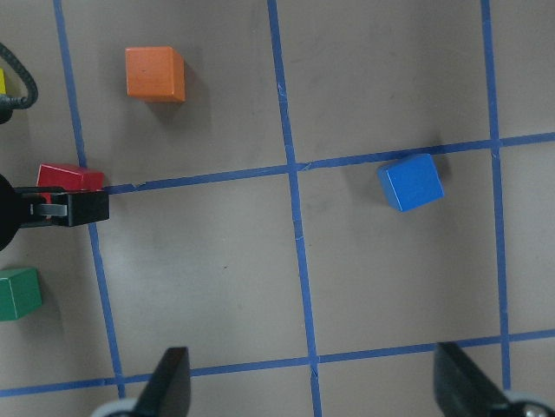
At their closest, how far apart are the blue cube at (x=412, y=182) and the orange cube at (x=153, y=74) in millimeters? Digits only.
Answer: 230
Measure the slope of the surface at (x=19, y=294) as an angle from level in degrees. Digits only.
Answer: 88
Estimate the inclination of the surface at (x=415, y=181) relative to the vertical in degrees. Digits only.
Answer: 87
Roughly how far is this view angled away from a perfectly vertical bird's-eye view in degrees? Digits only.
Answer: 7
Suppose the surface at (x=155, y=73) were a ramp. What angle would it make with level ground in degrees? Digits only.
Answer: 2
